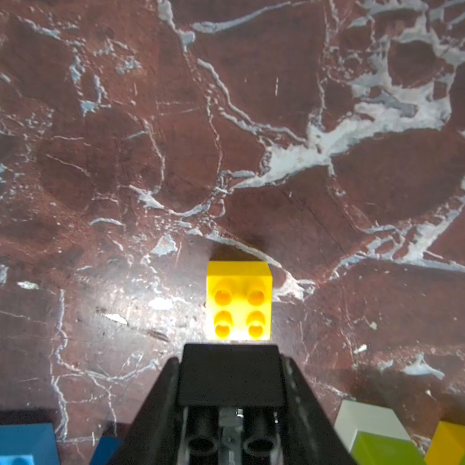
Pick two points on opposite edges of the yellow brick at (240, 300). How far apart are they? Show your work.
Actual size ≈ 3.3 cm
Opposite edges: (206, 300), (272, 301)
Size in pixels = √((272 - 206)² + (301 - 300)²) = 66 px
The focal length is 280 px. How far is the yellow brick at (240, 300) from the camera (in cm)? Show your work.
Depth = focal length × actual size / size in pixels = 280 × 3.3 / 66 = 14.0 cm
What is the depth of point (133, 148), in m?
0.142
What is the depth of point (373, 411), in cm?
16.7
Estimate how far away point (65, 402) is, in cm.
16.9
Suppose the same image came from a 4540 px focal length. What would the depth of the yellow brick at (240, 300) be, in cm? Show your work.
Depth = focal length × actual size / size in pixels = 4540 × 3.3 / 66 = 227.0 cm
